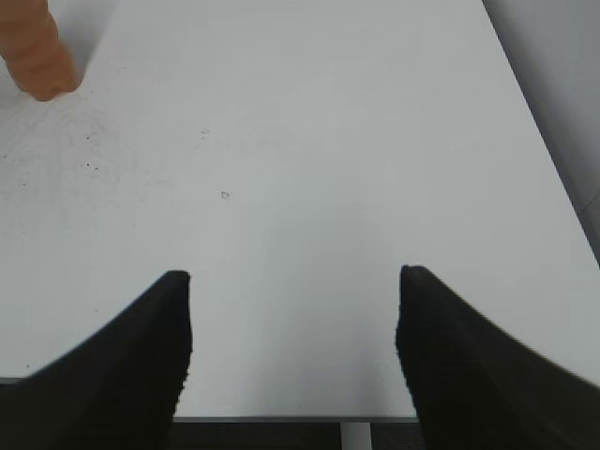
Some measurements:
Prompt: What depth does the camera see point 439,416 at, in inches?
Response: approx. 3.7 inches

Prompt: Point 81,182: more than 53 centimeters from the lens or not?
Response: no

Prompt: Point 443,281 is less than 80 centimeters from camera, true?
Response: yes

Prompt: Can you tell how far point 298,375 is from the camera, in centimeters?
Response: approx. 32.1 centimeters

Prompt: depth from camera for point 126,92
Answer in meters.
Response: approx. 0.484 meters

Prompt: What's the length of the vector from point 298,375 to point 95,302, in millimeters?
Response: approx. 161 millimeters

